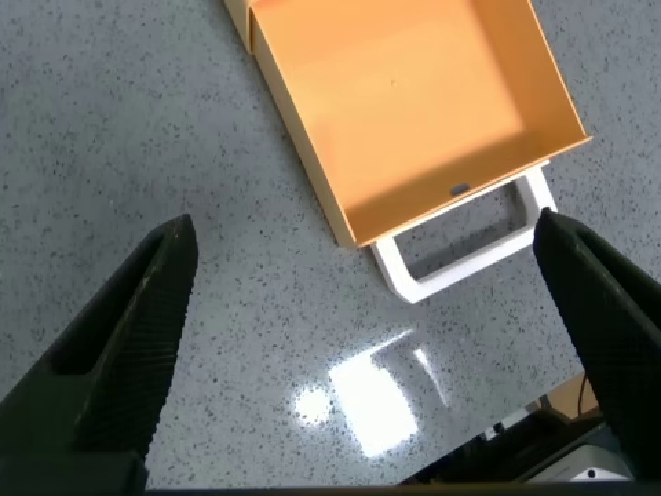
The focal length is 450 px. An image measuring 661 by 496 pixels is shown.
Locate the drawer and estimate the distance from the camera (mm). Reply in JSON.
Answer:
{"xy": [415, 104], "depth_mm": 369}

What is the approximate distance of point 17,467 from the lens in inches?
2.25

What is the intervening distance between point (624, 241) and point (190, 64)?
39.9 centimetres

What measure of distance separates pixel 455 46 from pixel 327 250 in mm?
206

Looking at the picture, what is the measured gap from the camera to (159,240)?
101mm

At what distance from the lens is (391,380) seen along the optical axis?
0.354 m

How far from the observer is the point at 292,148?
0.351 meters

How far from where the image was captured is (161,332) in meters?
0.093

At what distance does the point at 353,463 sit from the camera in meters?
0.346

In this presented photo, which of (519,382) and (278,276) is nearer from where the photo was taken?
(278,276)

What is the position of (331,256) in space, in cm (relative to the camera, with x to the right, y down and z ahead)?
(0.1, 0.7, 35.1)

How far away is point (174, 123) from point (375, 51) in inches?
6.76

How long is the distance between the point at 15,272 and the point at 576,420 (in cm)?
53.7

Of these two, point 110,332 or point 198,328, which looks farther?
point 198,328

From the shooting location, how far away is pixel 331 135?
1.167 feet

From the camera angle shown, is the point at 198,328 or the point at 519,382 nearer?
the point at 198,328

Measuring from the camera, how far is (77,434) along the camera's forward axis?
0.204ft

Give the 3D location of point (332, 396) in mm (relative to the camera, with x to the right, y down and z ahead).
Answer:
(2, 115, 346)
